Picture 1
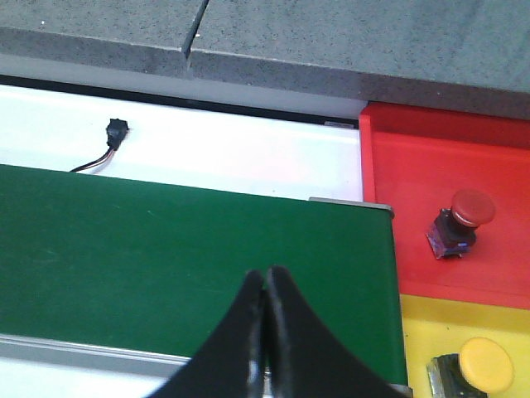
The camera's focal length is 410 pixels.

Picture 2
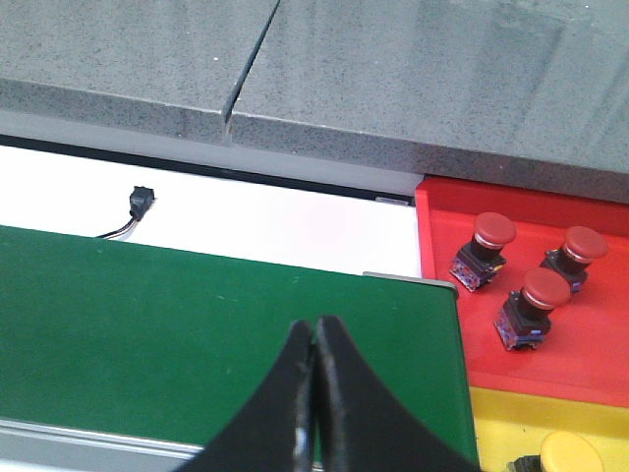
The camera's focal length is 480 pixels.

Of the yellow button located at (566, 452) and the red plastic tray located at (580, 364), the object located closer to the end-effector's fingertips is the yellow button.
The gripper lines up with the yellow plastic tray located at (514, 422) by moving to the right.
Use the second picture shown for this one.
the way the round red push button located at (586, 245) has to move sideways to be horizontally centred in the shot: left.
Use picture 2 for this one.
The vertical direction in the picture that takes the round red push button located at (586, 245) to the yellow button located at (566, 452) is down.
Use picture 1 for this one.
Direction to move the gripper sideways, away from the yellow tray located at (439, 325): left.
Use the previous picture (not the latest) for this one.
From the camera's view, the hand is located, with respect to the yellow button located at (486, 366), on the left.
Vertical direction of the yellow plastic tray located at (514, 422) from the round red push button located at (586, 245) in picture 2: down
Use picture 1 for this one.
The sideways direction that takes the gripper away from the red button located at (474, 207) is left.
